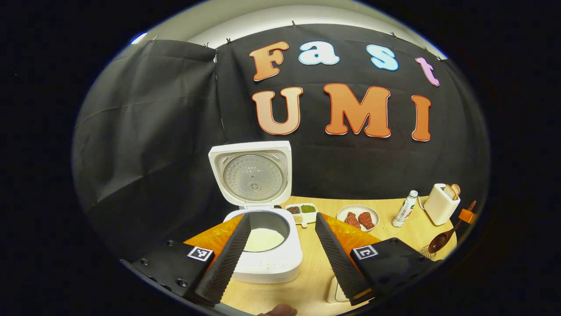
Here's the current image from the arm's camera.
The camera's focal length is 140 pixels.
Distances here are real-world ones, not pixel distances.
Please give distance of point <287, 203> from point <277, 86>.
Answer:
758 mm
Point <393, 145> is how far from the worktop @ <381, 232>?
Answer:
467 mm
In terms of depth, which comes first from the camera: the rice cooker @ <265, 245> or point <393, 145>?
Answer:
the rice cooker @ <265, 245>
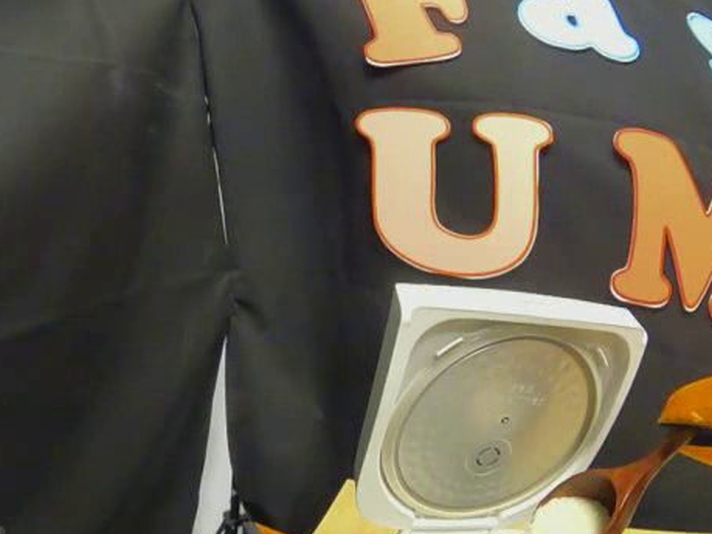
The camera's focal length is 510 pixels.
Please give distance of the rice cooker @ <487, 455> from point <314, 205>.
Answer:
670 mm
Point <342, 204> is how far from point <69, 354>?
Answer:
592 mm
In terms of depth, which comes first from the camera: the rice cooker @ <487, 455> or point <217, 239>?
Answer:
the rice cooker @ <487, 455>
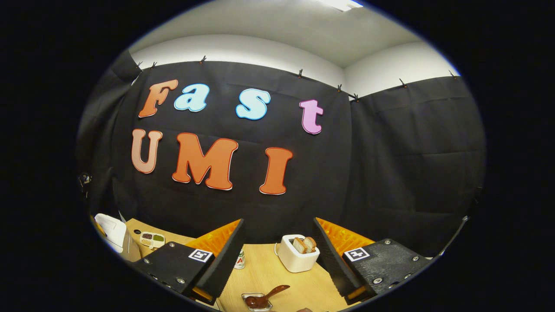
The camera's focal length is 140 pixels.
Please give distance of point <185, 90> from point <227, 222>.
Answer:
935 mm
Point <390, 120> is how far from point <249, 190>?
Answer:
1031 mm
